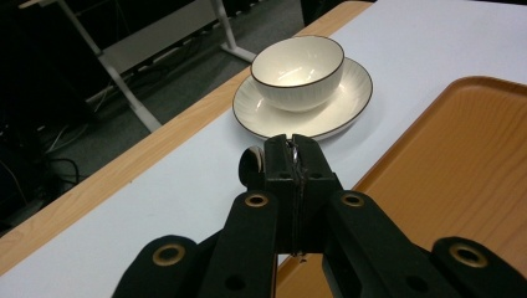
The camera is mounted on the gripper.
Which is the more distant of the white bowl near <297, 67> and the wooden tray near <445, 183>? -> That would be the white bowl.
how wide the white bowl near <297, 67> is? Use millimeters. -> The white bowl near <297, 67>: about 108 millimeters.
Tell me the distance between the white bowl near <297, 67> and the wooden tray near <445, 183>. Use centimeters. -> It comes to 22.6 centimeters.
